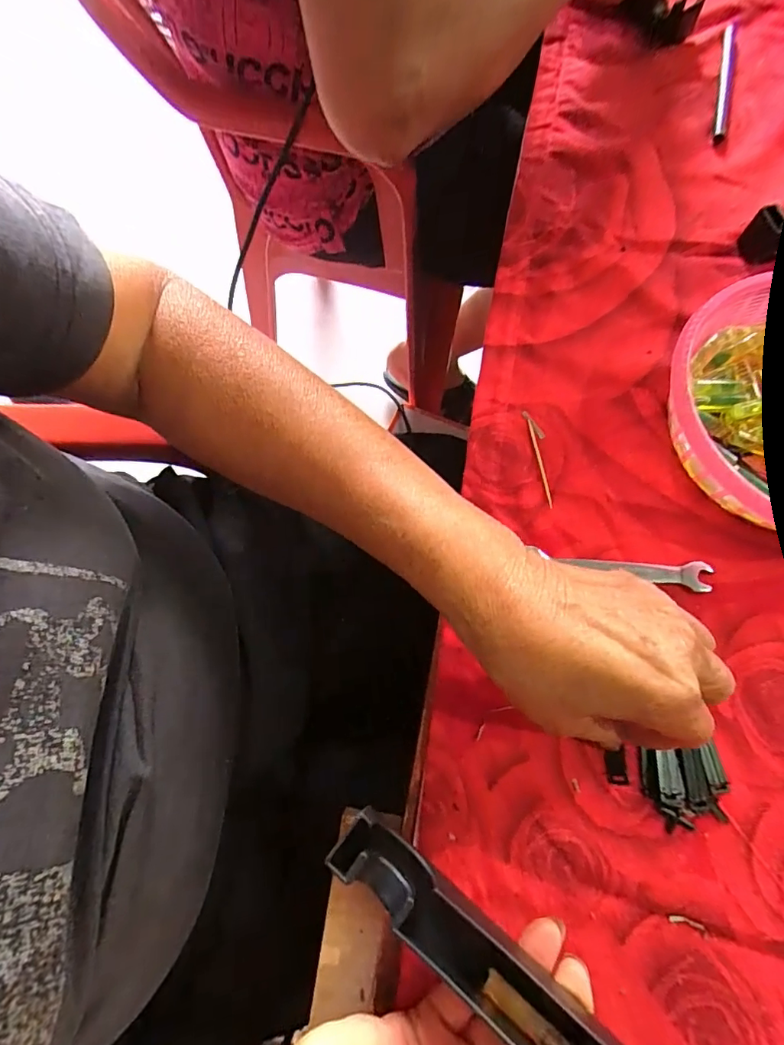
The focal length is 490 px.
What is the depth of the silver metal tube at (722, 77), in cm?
42.5
